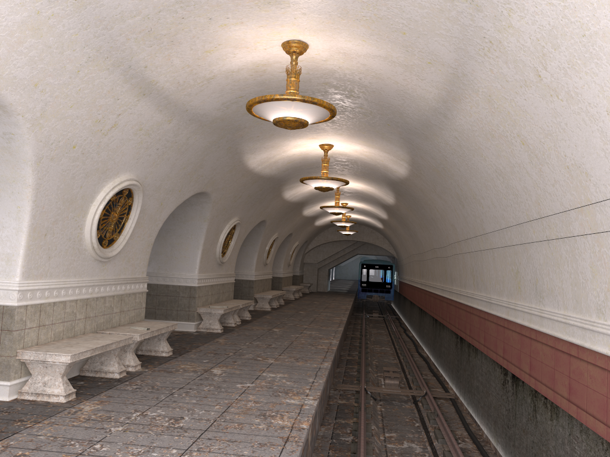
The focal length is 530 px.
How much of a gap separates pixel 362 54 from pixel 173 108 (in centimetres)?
247

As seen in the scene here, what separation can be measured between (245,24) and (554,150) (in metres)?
3.20

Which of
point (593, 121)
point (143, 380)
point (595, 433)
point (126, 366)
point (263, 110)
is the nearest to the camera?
point (593, 121)

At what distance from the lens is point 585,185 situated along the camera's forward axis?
4272mm

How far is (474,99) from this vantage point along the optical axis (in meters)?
5.31

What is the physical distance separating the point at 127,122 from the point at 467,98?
12.6ft

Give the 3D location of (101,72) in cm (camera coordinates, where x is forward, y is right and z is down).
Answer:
(516, -199, -152)

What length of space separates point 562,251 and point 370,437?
175 inches

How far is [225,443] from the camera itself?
4529 millimetres

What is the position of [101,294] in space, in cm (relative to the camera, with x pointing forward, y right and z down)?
(730, -281, 91)

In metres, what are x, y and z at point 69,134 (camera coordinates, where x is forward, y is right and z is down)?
(5.51, -2.45, -0.99)

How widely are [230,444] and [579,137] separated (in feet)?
12.3

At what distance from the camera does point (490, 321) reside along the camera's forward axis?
324 inches

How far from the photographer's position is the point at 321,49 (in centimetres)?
597

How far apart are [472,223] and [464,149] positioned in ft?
7.31

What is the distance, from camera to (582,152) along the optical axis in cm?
409

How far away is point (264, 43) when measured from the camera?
5.84 m

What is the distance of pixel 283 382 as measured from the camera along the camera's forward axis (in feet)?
22.9

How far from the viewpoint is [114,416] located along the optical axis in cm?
512

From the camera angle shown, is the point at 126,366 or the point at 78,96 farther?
the point at 126,366

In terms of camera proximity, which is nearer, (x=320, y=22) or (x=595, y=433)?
(x=595, y=433)

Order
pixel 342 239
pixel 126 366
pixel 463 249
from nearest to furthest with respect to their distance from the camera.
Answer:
1. pixel 126 366
2. pixel 463 249
3. pixel 342 239

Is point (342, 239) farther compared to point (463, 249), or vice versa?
point (342, 239)
